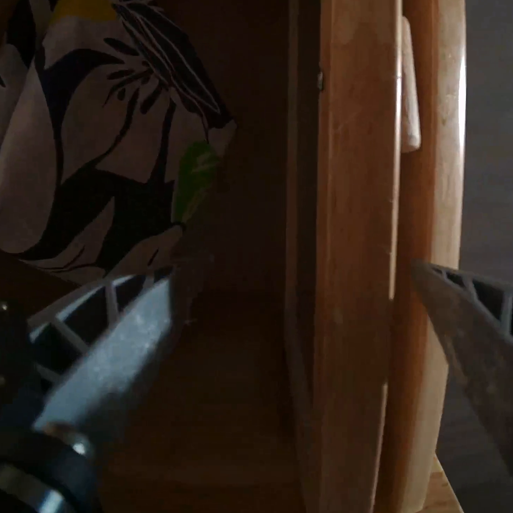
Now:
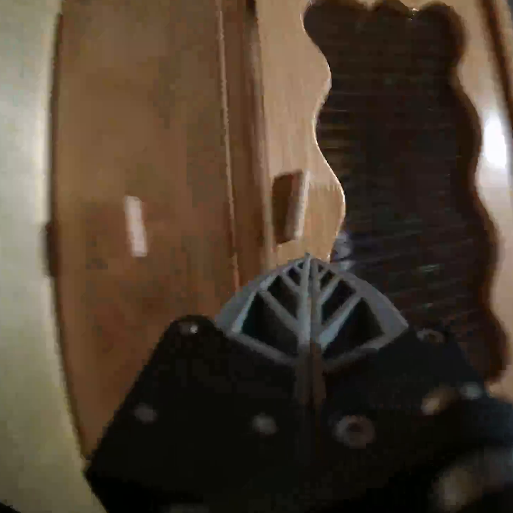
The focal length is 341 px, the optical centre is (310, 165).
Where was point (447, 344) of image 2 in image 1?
on the gripper
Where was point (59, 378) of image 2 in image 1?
out of view
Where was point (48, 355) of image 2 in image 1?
out of view
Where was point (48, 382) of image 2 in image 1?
out of view
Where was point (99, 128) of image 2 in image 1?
out of view
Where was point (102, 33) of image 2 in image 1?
out of view
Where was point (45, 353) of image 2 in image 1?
out of view
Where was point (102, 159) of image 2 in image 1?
out of view
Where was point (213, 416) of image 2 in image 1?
on the gripper
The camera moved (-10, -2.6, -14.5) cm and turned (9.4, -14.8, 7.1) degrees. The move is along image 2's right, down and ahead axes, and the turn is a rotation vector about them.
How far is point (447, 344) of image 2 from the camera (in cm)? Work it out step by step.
In image 1: it moves with the camera, so can't triangulate
Depth ≈ 7.2 cm
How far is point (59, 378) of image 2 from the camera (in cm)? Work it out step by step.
In image 1: out of view, so can't triangulate
Depth ≈ 21.7 cm
